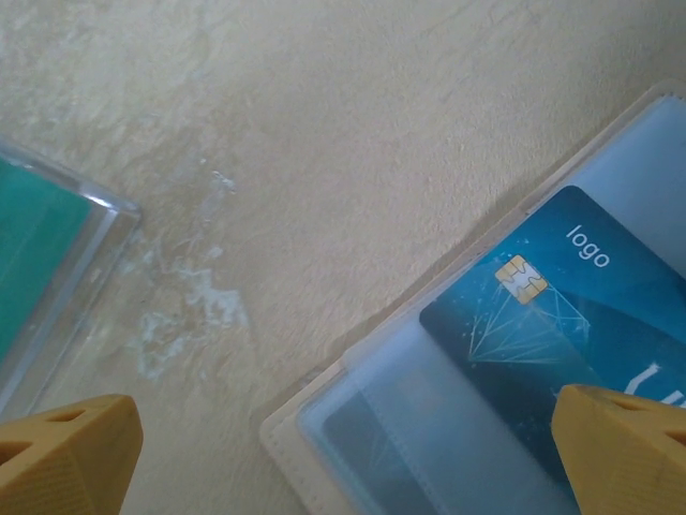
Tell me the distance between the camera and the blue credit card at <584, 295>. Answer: 10.6 cm.
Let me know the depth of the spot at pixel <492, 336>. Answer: 11.1 cm.
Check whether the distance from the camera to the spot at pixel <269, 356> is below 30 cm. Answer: Yes.
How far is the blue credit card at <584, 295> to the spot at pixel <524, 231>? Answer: 2.2 cm.
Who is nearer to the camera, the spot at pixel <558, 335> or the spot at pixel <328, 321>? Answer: The spot at pixel <558, 335>.
